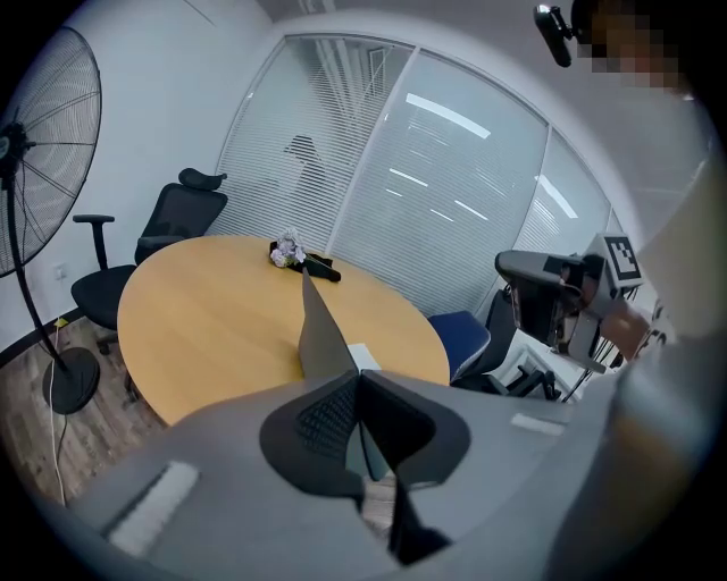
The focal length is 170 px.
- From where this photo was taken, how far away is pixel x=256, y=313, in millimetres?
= 323
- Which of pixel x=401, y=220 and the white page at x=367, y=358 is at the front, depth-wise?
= white page at x=367, y=358
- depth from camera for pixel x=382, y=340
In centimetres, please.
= 43.0
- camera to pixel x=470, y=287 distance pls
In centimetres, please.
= 101.9
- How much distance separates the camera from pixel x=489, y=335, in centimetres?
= 65.1
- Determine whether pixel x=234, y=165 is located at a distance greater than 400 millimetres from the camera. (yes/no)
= yes
